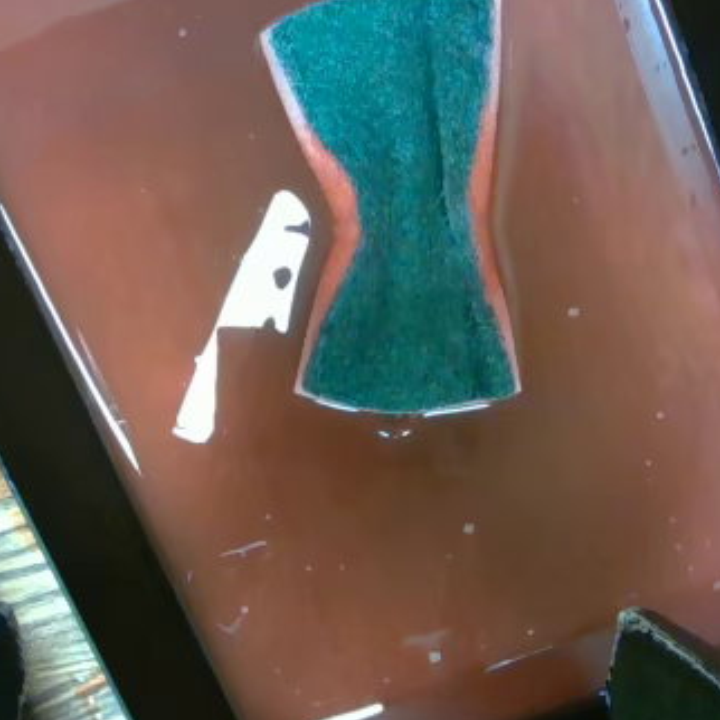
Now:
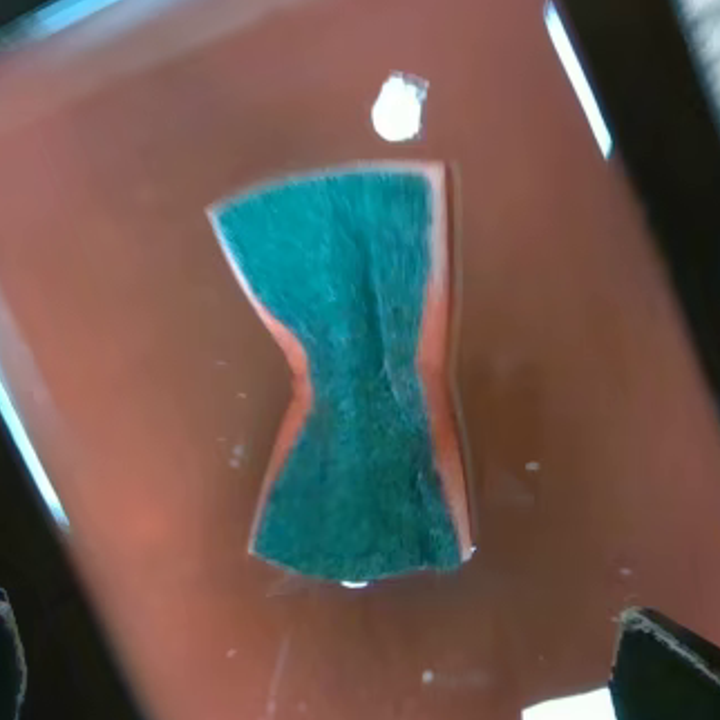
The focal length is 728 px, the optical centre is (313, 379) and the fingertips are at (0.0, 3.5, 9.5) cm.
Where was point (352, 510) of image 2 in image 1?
[412, 335]
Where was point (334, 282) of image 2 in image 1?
[398, 96]
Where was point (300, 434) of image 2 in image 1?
[352, 266]
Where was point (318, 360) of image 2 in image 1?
[374, 183]
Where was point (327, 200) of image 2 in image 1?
[392, 10]
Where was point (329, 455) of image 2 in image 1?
[389, 277]
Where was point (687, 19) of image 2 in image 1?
out of view
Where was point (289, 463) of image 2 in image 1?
[343, 292]
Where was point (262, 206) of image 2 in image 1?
[323, 19]
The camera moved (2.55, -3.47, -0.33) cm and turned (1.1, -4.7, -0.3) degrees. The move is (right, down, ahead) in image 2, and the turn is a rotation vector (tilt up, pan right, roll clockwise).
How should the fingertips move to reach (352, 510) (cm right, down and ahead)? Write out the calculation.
Match in image 1: (412, 335)
Lens distortion: small
With the camera's turn undone = (412, 335) rotated by (-1.1, 4.7, 0.3) degrees = (474, 349)
Parallax in y = 349 - 510 = -161 px
Pixels from centre = 349 - 379 = -30 px
Depth = (focal length * move down - pixels from centre * move ahead) / parallax = (728 * (-3.47) - (-30) * (-0.33)) / (-161) = (-2526.16 - 9.9) / (-161) = -2536.06 / (-161) = 15.8 cm
Right of the camera = (x - centre x) * depth / focal length = (352 - 313) * 15.8 / 728 = 0.8 cm
Down from the camera = (y - centre y) * depth / focal length = (510 - 379) * 15.8 / 728 = 2.8 cm
From the fingertips = (right, down, depth) - fingertips = (0.8, 2.8, 15.8) - (0.0, 3.5, 9.5) = (0.8, -0.7, 6.3) cm
Would the fingertips close on that exact spot? no
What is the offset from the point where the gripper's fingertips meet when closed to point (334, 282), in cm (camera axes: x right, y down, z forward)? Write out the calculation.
Match in image 1: (398, 96)
Lens distortion: small
With the camera's turn undone = (398, 96) rotated by (-1.1, 4.7, 0.3) degrees = (460, 109)
Parallax in y = 109 - 282 = -173 px
Pixels from centre = 109 - 379 = -270 px
Depth = (focal length * move down - pixels from centre * move ahead) / parallax = (728 * (-3.47) - (-270) * (-0.33)) / (-173) = (-2526.16 - 89.1) / (-173) = -2615.26 / (-173) = 15.1 cm
Right of the camera = (x - centre x) * depth / focal length = (334 - 313) * 15.1 / 728 = 0.4 cm
Down from the camera = (y - centre y) * depth / focal length = (282 - 379) * 15.1 / 728 = -2.0 cm
From the fingertips = (right, down, depth) - fingertips = (0.4, -2.0, 15.1) - (0.0, 3.5, 9.5) = (0.4, -5.5, 5.6) cm
Would the fingertips close on that exact spot? no
